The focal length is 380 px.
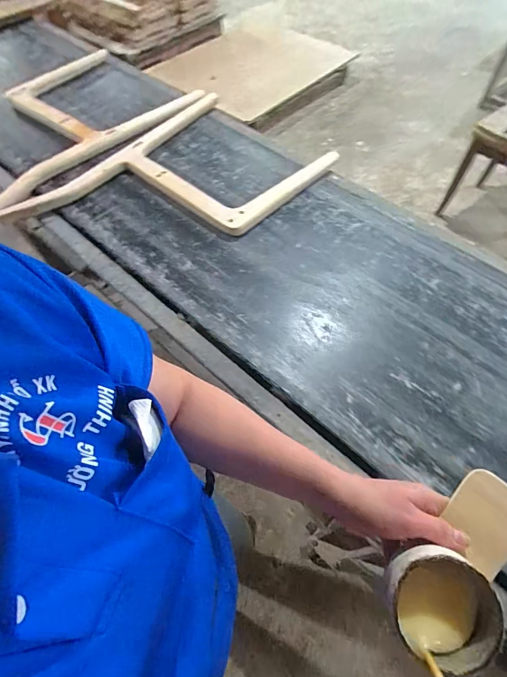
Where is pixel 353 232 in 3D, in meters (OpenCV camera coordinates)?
(0.257, -0.271, 0.964)

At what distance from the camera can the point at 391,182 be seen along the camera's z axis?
7.207 ft

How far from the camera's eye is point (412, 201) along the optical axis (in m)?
2.11

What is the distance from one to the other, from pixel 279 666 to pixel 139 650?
44.42 inches

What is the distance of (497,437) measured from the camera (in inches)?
26.68

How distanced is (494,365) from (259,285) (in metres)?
0.52

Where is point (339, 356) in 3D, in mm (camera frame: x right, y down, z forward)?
(179, 37, 781)

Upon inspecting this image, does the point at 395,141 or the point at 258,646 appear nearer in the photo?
the point at 258,646

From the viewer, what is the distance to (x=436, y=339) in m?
0.79

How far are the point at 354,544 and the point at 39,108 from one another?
1555 millimetres

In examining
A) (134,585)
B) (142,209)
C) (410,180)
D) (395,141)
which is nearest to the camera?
(134,585)

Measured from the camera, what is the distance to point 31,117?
114.9 cm

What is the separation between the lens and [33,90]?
3.763 ft

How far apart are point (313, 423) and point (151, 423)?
0.50m

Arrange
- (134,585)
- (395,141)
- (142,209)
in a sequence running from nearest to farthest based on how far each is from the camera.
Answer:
(134,585), (142,209), (395,141)

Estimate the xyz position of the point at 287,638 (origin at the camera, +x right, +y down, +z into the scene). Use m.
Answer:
(0.102, 0.883, 1.103)

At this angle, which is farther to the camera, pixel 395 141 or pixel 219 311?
pixel 395 141

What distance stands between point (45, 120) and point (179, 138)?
39.1 centimetres

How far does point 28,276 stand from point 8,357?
2.01 inches

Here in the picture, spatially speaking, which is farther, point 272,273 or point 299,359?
point 272,273

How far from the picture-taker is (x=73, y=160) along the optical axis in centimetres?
109.1

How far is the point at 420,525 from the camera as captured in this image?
1.096ft

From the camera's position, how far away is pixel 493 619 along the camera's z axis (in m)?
0.30
